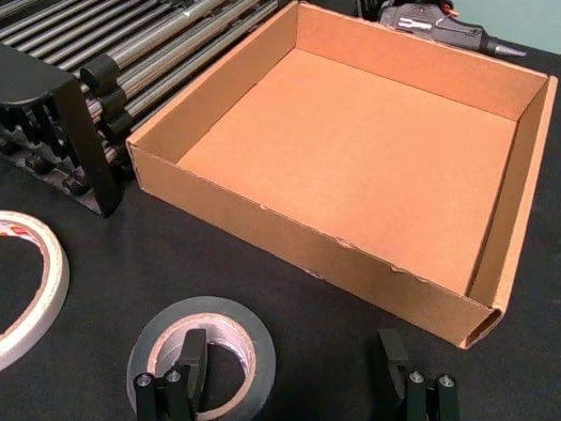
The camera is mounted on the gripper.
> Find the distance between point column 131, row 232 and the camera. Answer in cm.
Looks like 23.7 cm.
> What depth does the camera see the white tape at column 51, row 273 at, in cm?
Estimated at 20.4 cm.
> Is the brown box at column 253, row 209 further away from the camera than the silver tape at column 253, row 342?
Yes.
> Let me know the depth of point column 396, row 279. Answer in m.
The depth is 0.189 m.
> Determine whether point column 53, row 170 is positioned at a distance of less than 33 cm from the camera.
Yes.
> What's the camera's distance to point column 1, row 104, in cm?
I'd say 16.8 cm.
